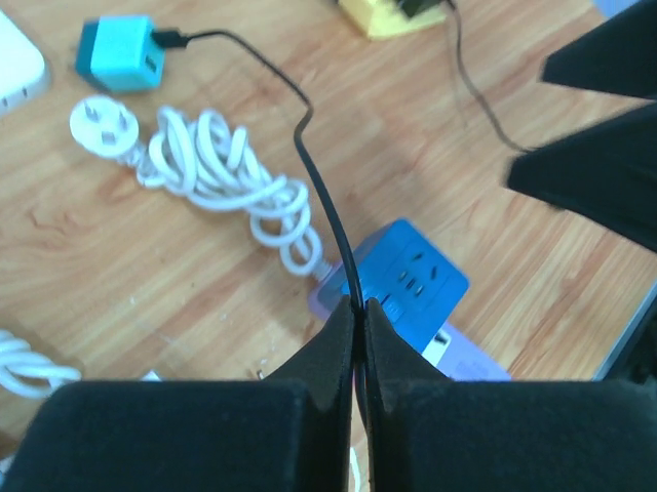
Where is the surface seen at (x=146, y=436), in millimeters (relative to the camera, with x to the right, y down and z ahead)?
(-13, 14, 33)

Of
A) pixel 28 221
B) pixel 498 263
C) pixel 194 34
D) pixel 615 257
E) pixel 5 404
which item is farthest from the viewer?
pixel 615 257

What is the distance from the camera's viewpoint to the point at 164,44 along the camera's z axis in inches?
11.82

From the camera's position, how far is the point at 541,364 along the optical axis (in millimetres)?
364

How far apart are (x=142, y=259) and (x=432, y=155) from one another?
0.244 m

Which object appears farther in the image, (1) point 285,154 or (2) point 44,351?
(1) point 285,154

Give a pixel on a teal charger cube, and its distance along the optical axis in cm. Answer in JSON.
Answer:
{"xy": [119, 56], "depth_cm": 28.6}

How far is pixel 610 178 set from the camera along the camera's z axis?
13.6 cm

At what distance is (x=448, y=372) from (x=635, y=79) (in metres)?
0.209

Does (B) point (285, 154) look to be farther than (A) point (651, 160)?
Yes

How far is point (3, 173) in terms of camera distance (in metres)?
0.285

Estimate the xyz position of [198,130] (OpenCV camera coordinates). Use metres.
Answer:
(-0.079, -0.071, 0.280)

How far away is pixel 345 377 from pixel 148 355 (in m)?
0.234

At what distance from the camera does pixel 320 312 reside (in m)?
0.310

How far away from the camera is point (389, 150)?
0.369 m

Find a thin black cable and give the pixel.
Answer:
(315, 174)

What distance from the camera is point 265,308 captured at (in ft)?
1.021

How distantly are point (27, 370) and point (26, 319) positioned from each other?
38 millimetres

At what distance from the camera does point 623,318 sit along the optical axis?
0.402 meters
